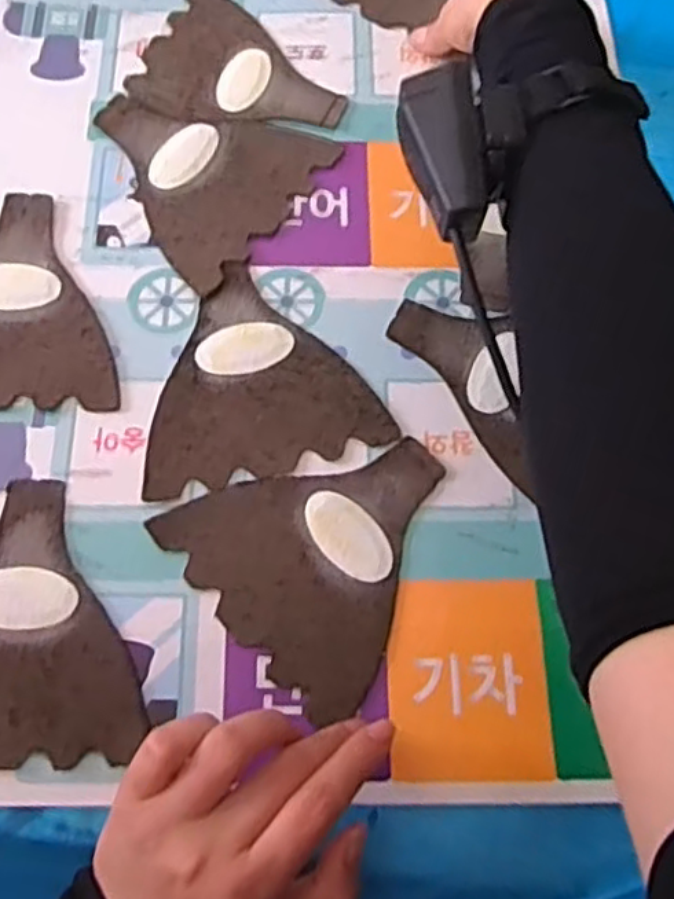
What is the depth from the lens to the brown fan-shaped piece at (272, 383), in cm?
42.8
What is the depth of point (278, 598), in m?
0.390
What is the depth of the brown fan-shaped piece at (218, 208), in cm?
47.7
